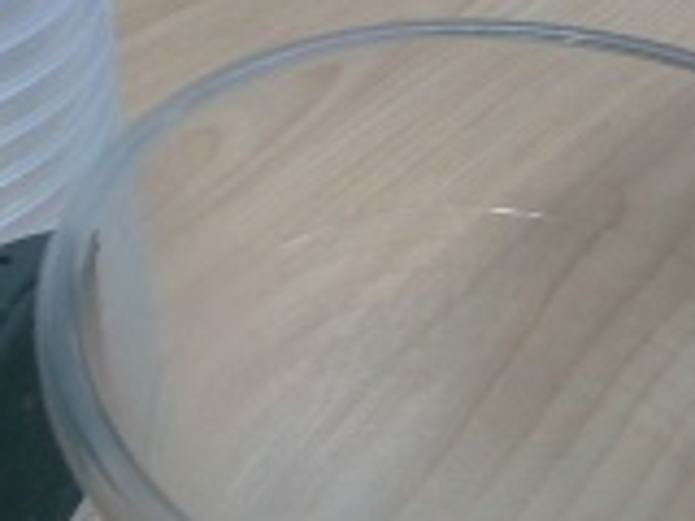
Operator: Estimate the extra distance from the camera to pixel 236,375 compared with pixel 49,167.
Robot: 3.0 in
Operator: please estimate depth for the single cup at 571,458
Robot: 6.7 in
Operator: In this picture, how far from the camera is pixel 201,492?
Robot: 6.1 in
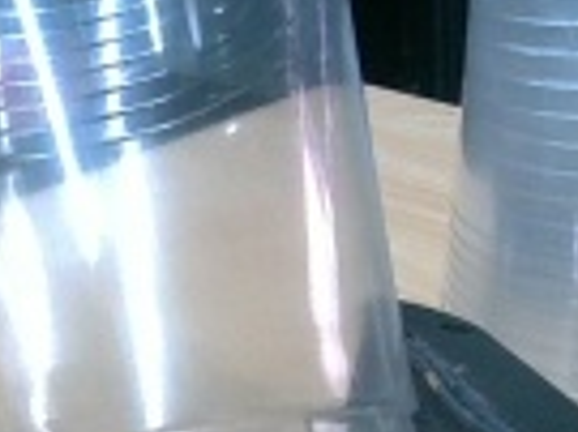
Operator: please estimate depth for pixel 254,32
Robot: 3.1 in
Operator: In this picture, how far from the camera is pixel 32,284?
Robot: 2.9 in
